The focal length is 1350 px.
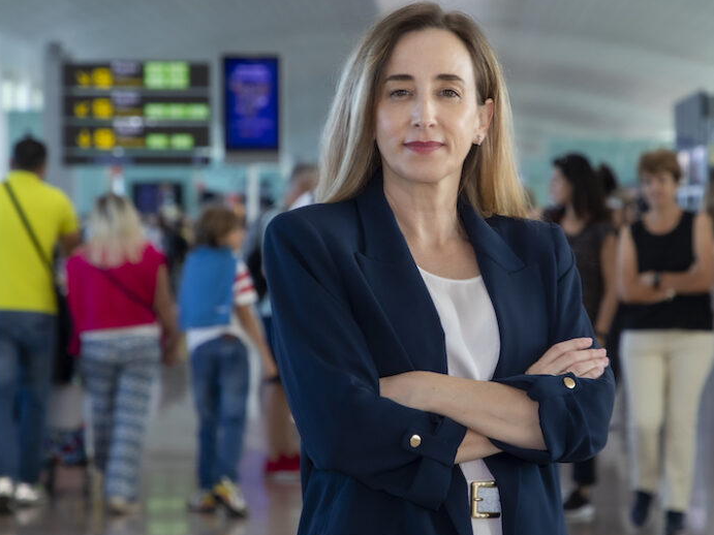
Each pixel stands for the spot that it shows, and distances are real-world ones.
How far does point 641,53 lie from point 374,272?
1657 inches

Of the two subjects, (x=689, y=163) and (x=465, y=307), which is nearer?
(x=465, y=307)

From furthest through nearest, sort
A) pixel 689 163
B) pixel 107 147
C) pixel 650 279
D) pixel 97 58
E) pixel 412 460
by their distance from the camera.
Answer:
1. pixel 97 58
2. pixel 689 163
3. pixel 107 147
4. pixel 650 279
5. pixel 412 460

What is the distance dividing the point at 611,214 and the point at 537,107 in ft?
180

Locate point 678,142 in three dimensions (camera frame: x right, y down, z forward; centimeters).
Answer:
(531, -208, 2212)

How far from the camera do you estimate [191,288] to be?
718 cm

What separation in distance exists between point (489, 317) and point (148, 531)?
4.83 m

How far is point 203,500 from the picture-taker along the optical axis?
23.5 feet

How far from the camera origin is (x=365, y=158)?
86.1 inches

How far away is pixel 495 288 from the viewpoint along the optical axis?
2.11 m

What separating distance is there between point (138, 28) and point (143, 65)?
23.5 meters

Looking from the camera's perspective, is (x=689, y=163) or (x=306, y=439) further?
(x=689, y=163)

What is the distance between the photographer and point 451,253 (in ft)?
7.17

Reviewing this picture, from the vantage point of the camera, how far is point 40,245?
23.7 ft

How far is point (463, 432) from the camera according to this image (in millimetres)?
2002

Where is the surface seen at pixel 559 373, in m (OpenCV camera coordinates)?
(0.32, 0.17, 2.13)

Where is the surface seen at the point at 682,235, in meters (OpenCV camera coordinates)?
(1.52, -0.15, 6.26)

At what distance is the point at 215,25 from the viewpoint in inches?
1591

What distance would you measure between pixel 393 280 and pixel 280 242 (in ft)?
0.60

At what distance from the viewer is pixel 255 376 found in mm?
13808

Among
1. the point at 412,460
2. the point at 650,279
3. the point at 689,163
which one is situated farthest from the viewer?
the point at 689,163

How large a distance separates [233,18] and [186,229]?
1410cm

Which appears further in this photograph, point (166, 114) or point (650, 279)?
point (166, 114)
